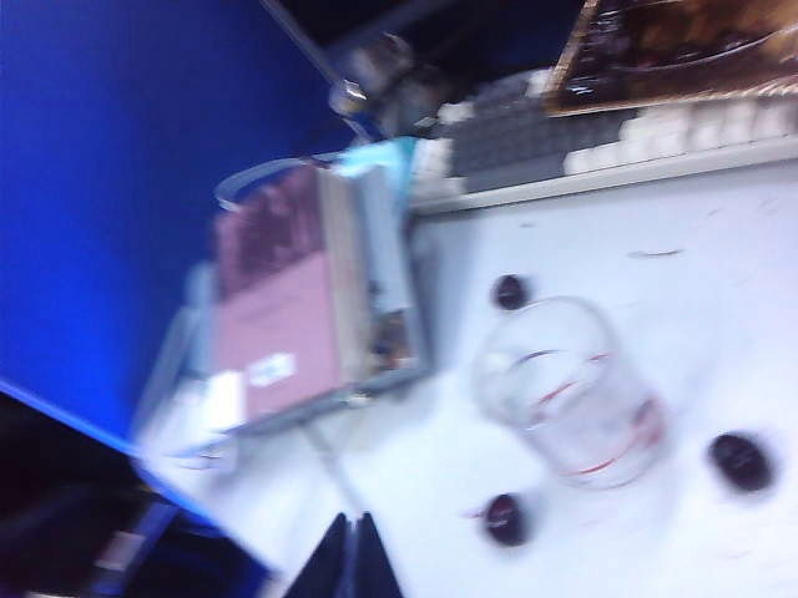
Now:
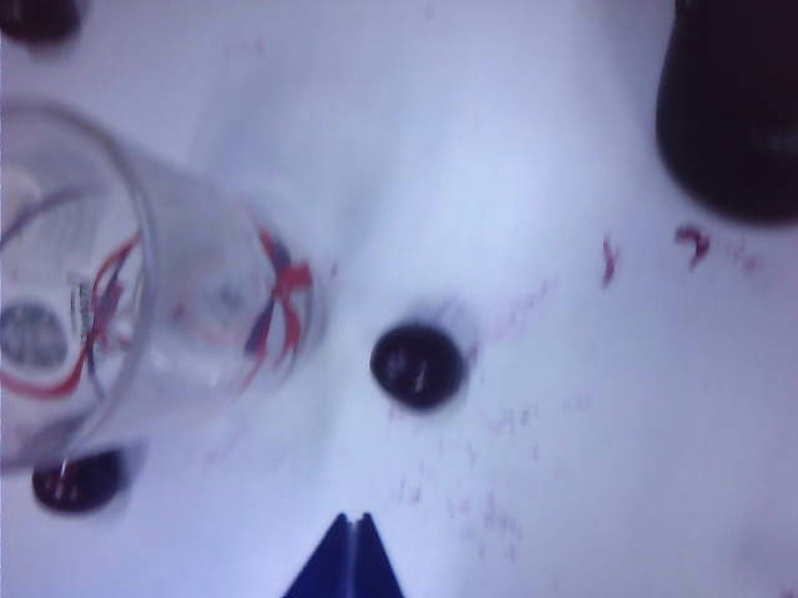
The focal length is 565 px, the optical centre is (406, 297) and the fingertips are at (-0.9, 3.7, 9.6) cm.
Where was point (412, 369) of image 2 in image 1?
[735, 451]
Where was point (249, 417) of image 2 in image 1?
[615, 501]
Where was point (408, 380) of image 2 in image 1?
[733, 459]
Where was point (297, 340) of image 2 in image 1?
[656, 443]
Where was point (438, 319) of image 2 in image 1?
[753, 442]
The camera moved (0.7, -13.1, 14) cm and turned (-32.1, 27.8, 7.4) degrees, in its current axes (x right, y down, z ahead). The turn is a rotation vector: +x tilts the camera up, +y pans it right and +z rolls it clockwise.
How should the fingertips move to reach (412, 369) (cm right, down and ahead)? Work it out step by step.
In image 1: (735, 451)
Lens distortion: small
With the camera's turn undone = (735, 451) rotated by (32.1, -27.8, -7.4) degrees = (423, 99)
Parallax in y = 99 - 369 = -270 px
Pixels from centre = 99 - 297 = -198 px
Depth = (focal length · move down - pixels from centre · move ahead) / parallax = (565 · (-13.1) - (-198) · 14) / (-270) = (-7401.5 - (-2772)) / (-270) = -4629.5 / (-270) = 17.1 cm
Right of the camera = (x - centre x) · depth / focal length = (412 - 406) · 17.1 / 565 = 0.2 cm
Down from the camera = (y - centre y) · depth / focal length = (369 - 297) · 17.1 / 565 = 2.2 cm
From the fingertips = (right, down, depth) - fingertips = (0.2, 2.2, 17.1) - (-0.9, 3.7, 9.6) = (1.1, -1.5, 7.5) cm
Between the fingers? no
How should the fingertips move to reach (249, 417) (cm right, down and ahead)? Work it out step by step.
In image 1: (615, 501)
Lens distortion: small
With the camera's turn undone = (615, 501) rotated by (32.1, -27.8, -7.4) degrees = (326, 158)
Parallax in y = 158 - 417 = -259 px
Pixels from centre = 158 - 297 = -139 px
Depth = (focal length · move down - pixels from centre · move ahead) / parallax = (565 · (-13.1) - (-139) · 14) / (-259) = (-7401.5 - (-1946)) / (-259) = -5455.5 / (-259) = 21.1 cm
Right of the camera = (x - centre x) · depth / focal length = (249 - 406) · 21.1 / 565 = -5.9 cm
Down from the camera = (y - centre y) · depth / focal length = (417 - 297) · 21.1 / 565 = 4.5 cm
From the fingertips = (right, down, depth) - fingertips = (-5.9, 4.5, 21.1) - (-0.9, 3.7, 9.6) = (-5.0, 0.8, 11.5) cm
Between the fingers? no
